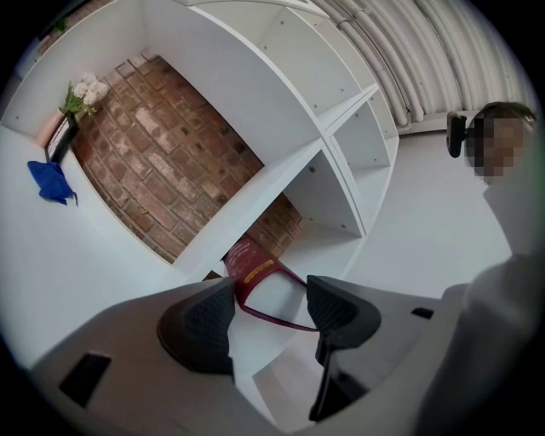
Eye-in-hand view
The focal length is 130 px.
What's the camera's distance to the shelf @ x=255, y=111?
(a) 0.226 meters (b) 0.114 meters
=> a
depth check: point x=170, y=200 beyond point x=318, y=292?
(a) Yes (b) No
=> a
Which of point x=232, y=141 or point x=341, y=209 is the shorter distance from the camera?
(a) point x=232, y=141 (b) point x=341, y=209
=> b
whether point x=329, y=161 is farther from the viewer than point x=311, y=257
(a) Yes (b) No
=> b
